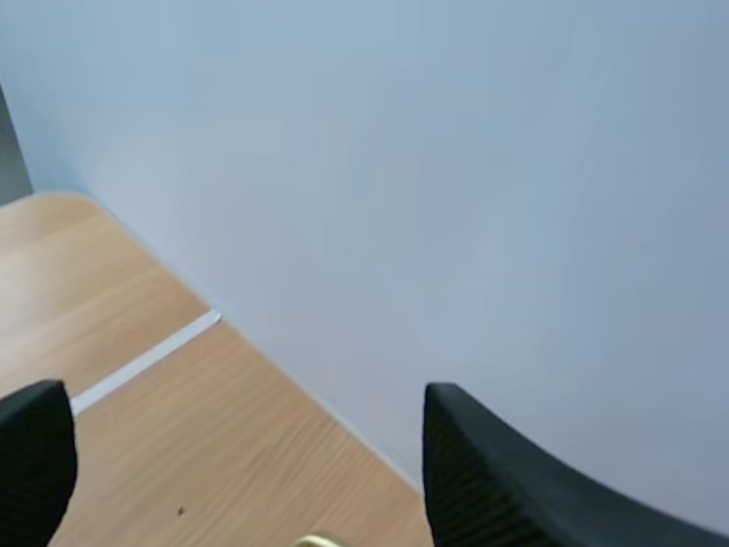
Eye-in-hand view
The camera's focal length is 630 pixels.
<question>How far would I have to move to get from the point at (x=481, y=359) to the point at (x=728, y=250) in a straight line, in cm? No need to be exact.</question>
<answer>13 centimeters</answer>
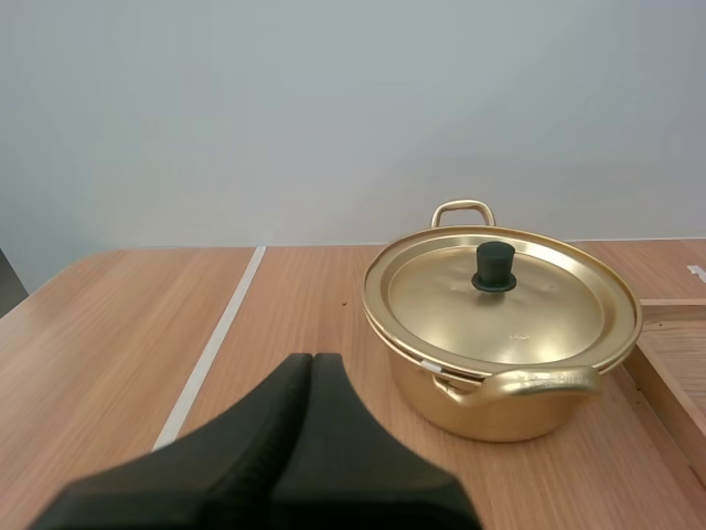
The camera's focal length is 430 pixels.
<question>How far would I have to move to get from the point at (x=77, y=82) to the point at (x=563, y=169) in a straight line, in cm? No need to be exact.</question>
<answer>49 centimeters</answer>
